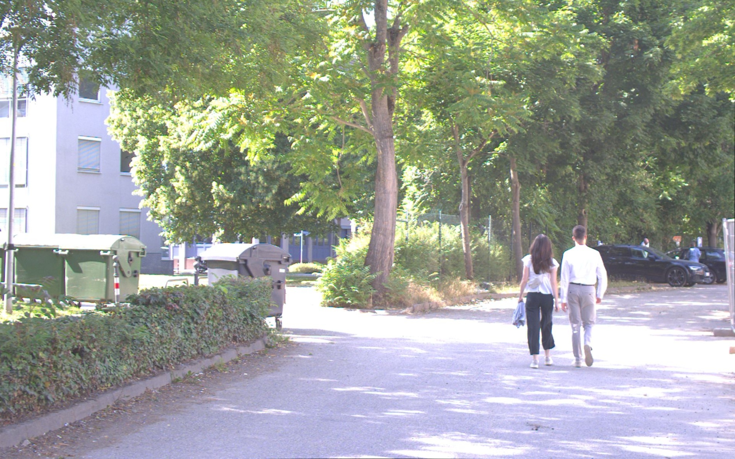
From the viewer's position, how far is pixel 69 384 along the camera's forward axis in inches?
400

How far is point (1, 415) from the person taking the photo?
29.4ft

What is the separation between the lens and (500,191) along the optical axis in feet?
160

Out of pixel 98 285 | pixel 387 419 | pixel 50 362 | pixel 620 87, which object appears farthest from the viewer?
pixel 620 87

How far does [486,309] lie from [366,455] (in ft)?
61.4

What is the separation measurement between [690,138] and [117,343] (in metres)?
30.5

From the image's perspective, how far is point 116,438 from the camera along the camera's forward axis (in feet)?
31.7

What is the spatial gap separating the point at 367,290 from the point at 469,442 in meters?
16.5

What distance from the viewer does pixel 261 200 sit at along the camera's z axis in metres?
41.8

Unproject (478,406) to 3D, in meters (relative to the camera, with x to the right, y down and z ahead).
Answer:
(1.09, 1.73, 12.53)

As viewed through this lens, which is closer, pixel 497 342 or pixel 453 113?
pixel 497 342

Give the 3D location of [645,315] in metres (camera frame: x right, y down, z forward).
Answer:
(5.75, 1.85, 26.95)

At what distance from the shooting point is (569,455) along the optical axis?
9811 mm

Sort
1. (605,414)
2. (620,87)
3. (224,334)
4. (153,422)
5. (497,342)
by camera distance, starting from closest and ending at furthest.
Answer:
(153,422) < (605,414) < (224,334) < (497,342) < (620,87)

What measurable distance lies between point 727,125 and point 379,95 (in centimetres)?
1490

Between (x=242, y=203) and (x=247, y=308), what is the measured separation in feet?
82.4

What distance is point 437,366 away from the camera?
1616 centimetres

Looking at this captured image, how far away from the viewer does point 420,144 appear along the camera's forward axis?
1133 inches

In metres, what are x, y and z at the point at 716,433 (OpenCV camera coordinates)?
(3.05, 1.80, 11.41)

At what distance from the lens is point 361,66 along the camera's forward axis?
96.7 ft

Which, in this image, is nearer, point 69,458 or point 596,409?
point 69,458

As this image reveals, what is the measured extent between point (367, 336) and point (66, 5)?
11.7 m

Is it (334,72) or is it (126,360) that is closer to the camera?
(126,360)
